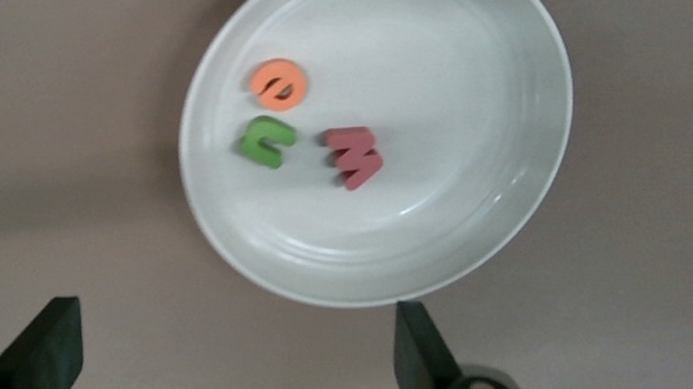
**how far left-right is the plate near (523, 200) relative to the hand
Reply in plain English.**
The left/right gap between the gripper fingers and the plate near (523, 200) measures 5.8 inches to the right.

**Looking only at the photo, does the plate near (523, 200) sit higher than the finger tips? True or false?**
True.

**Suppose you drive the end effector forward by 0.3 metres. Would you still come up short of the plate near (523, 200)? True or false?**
false

